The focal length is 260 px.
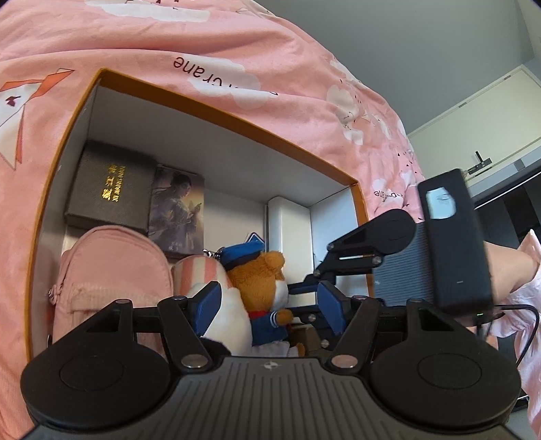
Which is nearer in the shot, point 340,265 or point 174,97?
point 174,97

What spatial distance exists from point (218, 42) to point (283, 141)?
0.24m

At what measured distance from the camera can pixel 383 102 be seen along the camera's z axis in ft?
3.62

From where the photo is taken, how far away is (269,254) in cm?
23.0

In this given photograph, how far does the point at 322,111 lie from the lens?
0.44 meters

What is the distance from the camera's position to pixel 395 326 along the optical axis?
0.08m

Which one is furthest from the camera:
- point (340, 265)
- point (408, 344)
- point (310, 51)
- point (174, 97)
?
point (310, 51)

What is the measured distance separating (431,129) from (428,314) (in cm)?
267.9

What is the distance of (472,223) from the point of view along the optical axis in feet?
0.36

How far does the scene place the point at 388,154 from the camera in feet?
2.74

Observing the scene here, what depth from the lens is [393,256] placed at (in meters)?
0.19

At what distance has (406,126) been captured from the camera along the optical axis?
219.2cm

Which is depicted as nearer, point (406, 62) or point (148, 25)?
point (148, 25)

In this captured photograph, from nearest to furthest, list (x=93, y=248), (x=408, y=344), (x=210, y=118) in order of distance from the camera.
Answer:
1. (x=408, y=344)
2. (x=93, y=248)
3. (x=210, y=118)

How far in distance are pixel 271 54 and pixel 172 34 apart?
0.18 meters

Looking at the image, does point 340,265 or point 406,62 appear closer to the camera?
point 340,265

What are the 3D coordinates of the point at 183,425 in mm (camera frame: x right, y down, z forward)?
(-18, 42, 38)

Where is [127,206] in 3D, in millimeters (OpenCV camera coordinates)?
(-118, -12, 187)

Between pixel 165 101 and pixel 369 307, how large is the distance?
0.18m

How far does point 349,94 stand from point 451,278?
605 mm

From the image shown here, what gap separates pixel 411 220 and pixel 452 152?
2327mm

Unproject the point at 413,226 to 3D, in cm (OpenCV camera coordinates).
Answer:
(11.6, 0.5, 18.6)

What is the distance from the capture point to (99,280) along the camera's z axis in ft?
0.43
